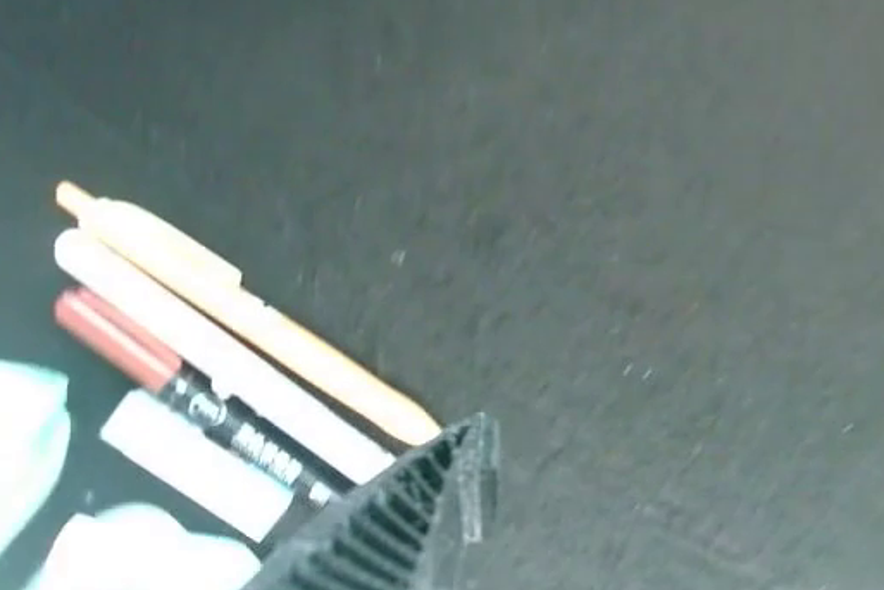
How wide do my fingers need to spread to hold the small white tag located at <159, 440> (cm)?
Around 1.9 cm.
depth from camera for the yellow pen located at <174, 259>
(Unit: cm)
Around 26.2 cm.
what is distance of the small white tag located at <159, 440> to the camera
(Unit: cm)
Around 26.0 cm.
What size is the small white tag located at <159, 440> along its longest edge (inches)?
Around 2.5 in.
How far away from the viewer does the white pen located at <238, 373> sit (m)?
Around 0.259 m.
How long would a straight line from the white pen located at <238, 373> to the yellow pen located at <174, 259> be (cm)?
Around 4.4 cm.
